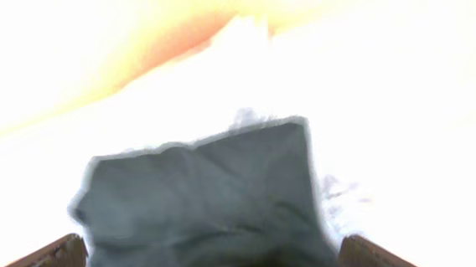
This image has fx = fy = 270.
- Gripper needs to go left or right to reach the grey garment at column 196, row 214?
- left
- How far forward of the tool tip is the grey garment, along the tool axis (cm)?
- about 8.9 centimetres
